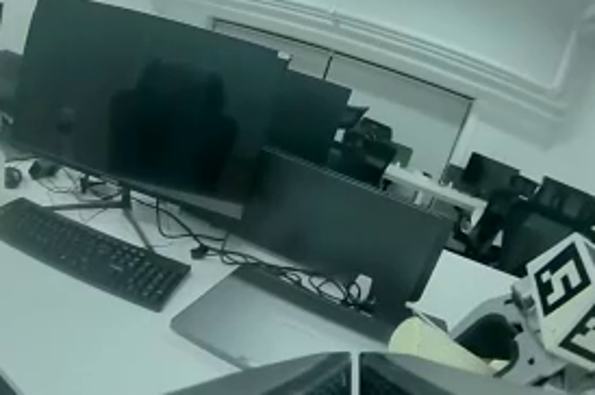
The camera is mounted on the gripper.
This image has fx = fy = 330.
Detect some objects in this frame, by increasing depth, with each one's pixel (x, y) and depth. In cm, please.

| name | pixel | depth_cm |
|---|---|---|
| silver laptop | [252, 317] | 54.1 |
| black office chair | [480, 241] | 279.6 |
| black office chair | [365, 161] | 299.5 |

